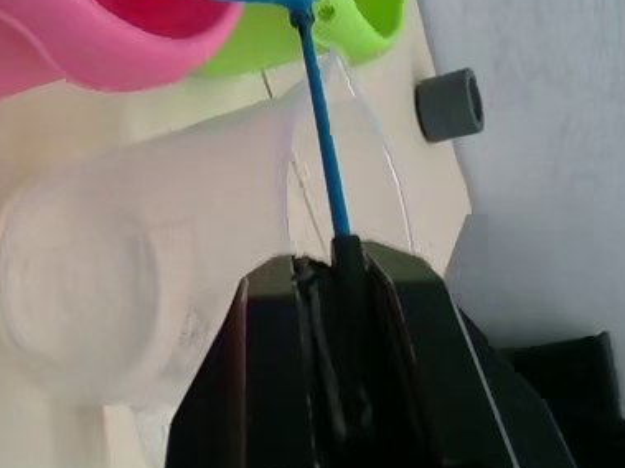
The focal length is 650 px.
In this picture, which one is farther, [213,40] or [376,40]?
[376,40]

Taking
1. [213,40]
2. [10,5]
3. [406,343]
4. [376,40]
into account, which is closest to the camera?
[406,343]

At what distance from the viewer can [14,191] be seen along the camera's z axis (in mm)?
209

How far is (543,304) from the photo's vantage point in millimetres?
854

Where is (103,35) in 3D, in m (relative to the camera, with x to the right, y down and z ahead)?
(-0.045, -0.043, 0.139)

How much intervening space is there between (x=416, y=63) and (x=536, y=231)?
279 mm

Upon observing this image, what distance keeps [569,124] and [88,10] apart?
0.687 meters

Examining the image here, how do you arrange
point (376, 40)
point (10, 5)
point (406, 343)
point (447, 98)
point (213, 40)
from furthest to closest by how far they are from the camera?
point (447, 98)
point (376, 40)
point (213, 40)
point (10, 5)
point (406, 343)

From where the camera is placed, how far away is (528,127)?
2.450 ft

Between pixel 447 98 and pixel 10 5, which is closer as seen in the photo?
pixel 10 5

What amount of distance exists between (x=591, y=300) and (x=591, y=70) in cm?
29.6

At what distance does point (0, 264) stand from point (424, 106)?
520 mm

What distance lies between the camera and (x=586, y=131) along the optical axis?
0.728 meters

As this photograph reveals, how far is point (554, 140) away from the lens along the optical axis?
0.744m

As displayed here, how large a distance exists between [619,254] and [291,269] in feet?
2.623

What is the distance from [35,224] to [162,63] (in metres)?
0.080

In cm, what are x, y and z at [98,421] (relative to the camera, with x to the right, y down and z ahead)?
(-7.8, 6.8, 22.7)

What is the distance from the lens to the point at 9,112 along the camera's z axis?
0.213m

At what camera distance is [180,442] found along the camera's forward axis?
2.49 inches

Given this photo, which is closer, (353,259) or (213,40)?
(353,259)

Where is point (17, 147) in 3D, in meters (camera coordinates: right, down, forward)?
(-0.099, -0.029, 0.213)

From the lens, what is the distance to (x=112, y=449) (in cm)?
23.2

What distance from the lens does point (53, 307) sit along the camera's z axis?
7.95 inches
